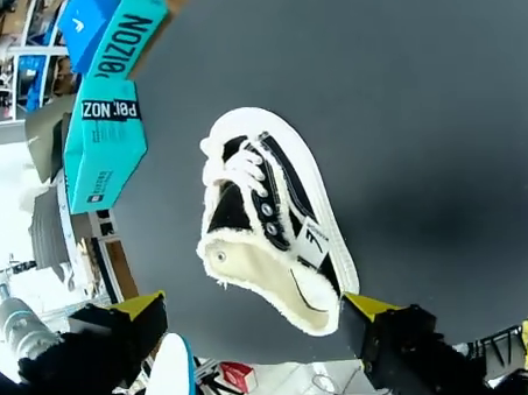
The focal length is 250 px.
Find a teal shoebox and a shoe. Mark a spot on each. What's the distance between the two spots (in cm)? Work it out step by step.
Teal shoebox: at (105, 146), depth: about 42.3 cm
Shoe: at (273, 242), depth: about 19.8 cm
Difference across the image: about 33.9 cm
Depth difference = 42.3 - 19.8 = 22.5 cm
Total distance = sqrt(difference across the image^2 + depth difference^2) = sqrt(33.9^2 + 22.5^2) = 40.7 cm
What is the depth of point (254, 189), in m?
0.211
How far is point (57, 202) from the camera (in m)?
2.274
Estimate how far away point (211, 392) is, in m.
2.087
